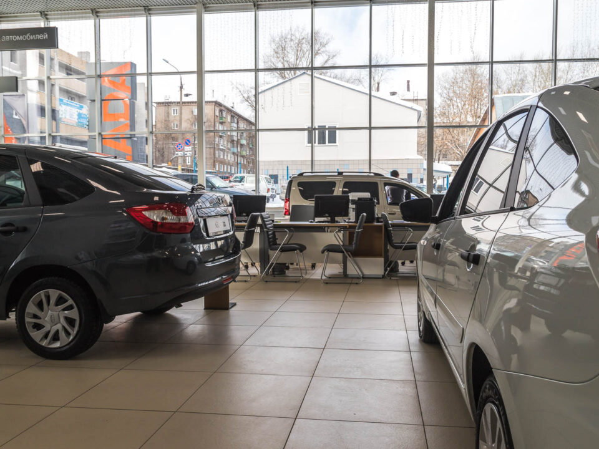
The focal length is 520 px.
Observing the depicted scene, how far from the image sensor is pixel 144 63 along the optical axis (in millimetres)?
13261

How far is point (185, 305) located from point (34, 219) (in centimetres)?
214

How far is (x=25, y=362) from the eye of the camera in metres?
3.39

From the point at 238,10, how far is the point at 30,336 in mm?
11152

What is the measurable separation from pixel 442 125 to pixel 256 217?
688cm

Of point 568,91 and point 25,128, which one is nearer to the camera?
point 568,91

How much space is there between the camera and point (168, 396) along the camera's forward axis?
2746 millimetres

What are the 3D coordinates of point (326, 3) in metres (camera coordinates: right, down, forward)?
(0.64, -5.34, 12.50)

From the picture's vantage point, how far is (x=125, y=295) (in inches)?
127

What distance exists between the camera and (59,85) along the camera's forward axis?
542 inches

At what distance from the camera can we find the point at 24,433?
7.66ft

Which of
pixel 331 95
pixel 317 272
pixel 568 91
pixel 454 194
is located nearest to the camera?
pixel 568 91

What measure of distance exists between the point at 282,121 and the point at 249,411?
1073 cm

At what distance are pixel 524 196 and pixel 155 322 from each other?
375 cm

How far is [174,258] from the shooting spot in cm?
326

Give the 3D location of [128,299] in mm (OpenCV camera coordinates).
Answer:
(-1052, 460, 3231)

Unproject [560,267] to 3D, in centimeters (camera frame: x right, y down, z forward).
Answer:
(48, 8, 93)

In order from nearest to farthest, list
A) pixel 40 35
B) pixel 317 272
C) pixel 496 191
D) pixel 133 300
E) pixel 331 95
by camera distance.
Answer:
pixel 496 191
pixel 133 300
pixel 317 272
pixel 40 35
pixel 331 95

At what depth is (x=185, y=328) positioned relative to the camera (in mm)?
4248

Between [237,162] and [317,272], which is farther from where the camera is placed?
[237,162]

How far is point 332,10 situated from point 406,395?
11548 millimetres

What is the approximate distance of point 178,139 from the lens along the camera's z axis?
43.3 ft
